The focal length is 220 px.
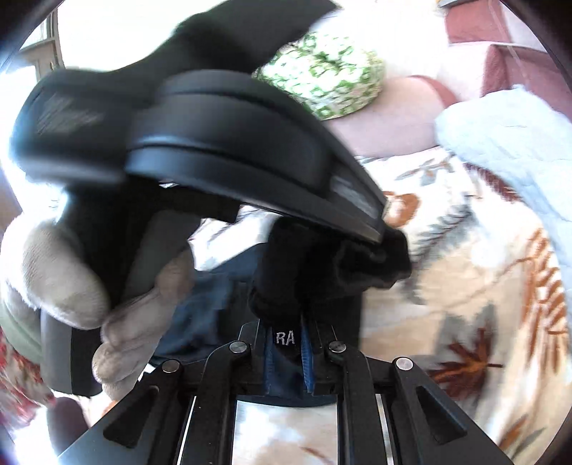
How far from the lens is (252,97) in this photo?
35 millimetres

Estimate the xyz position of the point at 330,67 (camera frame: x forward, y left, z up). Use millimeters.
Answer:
(340, -99, 377)

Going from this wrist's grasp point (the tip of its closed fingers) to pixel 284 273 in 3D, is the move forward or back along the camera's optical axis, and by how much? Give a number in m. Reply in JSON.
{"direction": "back", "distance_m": 0.034}

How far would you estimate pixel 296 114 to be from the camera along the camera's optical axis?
0.131 feet

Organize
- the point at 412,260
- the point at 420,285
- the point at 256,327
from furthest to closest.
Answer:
the point at 412,260, the point at 420,285, the point at 256,327

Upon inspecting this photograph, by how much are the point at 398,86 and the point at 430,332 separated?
60.2 cm

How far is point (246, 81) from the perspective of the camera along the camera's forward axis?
3.4cm

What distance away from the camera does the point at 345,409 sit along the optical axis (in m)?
0.048

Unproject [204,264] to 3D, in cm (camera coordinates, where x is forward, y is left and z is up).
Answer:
(35.7, 13.3, -3.1)

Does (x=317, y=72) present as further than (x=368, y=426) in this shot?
Yes

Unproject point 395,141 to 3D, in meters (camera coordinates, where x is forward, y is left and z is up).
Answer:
(0.471, -0.292, 0.275)

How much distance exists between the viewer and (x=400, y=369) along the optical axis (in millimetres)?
62

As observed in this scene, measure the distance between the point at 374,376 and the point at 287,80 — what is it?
1.809 ft

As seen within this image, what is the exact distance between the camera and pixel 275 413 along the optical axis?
14.1 centimetres

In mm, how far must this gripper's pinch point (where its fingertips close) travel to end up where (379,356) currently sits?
101

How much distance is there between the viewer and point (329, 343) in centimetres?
8.1

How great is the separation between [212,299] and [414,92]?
2.183 ft

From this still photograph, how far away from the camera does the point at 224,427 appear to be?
0.140 ft

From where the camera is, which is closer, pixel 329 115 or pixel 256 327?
pixel 256 327

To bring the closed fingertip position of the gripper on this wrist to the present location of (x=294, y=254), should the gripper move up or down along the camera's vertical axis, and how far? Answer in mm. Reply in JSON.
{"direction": "up", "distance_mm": 33}

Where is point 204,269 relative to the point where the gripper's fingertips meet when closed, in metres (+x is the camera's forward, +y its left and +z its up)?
(0.217, 0.130, -0.001)

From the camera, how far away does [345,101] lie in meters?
0.419

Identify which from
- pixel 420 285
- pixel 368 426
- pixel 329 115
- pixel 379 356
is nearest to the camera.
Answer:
pixel 368 426

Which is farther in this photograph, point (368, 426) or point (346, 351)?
point (346, 351)

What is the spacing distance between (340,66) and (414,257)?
40.5 cm

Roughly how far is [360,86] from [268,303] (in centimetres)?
49.8

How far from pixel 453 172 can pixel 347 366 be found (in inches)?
15.64
